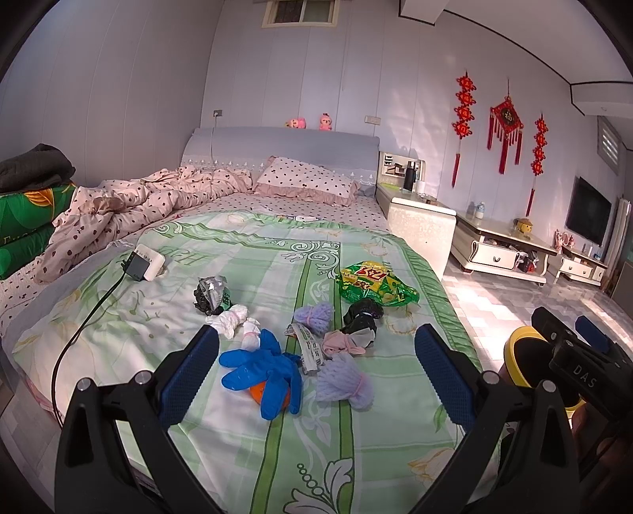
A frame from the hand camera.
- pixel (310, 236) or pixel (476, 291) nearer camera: Pixel (310, 236)
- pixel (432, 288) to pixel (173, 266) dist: 0.71 meters
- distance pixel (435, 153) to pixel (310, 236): 2.10 meters
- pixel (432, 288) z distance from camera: 0.60 meters
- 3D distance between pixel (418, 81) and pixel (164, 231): 2.66 meters
